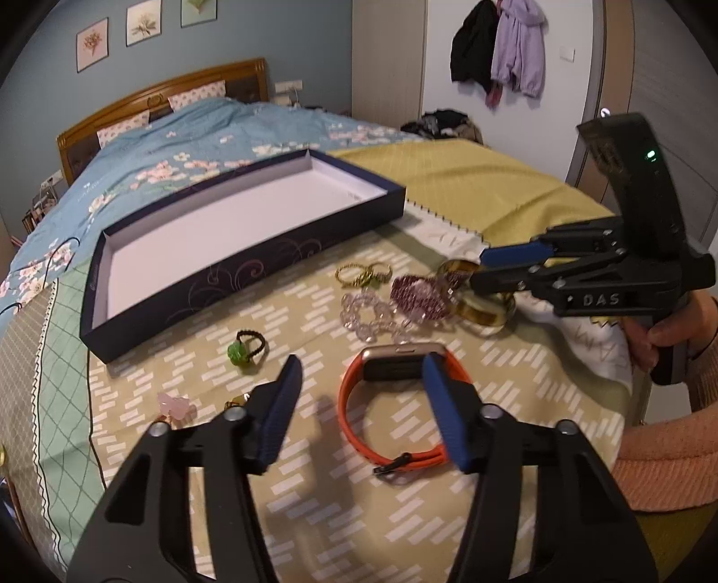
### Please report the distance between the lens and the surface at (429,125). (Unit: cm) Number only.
149.3

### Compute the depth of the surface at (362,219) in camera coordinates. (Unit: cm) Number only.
23.4

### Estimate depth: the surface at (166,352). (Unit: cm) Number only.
14.7

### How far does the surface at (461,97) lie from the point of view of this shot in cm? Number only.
142.8

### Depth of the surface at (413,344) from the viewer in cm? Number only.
13.3

